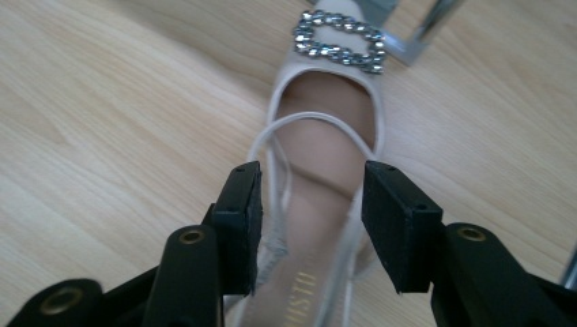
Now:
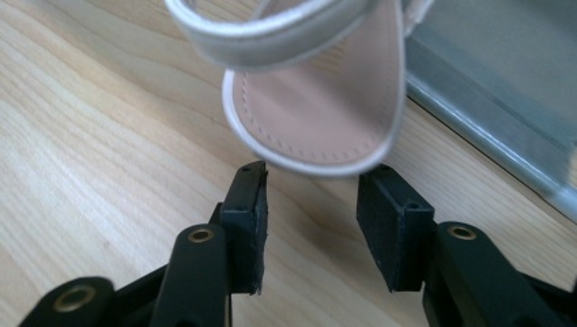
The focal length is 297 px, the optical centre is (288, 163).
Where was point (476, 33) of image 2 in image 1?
out of view
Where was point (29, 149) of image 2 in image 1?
[28, 37]
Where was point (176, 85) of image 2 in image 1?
out of view
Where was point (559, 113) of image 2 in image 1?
out of view
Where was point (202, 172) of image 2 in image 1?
[149, 43]
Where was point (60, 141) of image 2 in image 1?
[49, 31]
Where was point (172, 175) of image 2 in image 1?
[129, 46]
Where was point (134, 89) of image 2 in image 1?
out of view
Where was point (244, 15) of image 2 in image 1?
out of view
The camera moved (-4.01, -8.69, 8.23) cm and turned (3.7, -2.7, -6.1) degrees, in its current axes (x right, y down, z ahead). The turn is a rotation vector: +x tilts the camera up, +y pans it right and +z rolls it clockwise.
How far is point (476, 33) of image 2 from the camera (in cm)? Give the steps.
Same point in image 1: out of view, so can't triangulate
Estimated depth ~ 16.0 cm
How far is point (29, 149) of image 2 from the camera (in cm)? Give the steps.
Same point in image 1: (28, 37)
Lens distortion: small
Corrected for the turn = (28, 37) rotated by (-3.7, 2.7, 6.1) degrees = (71, 39)
Parallax in y = 39 - 149 = -110 px
Pixels from centre = 39 - 163 = -124 px
Depth = (focal length * move down - pixels from centre * move ahead) / parallax = (297 * (-8.69) - (-124) * 8.23) / (-110) = (-2580.93 - (-1020.52)) / (-110) = -1560.41 / (-110) = 14.2 cm
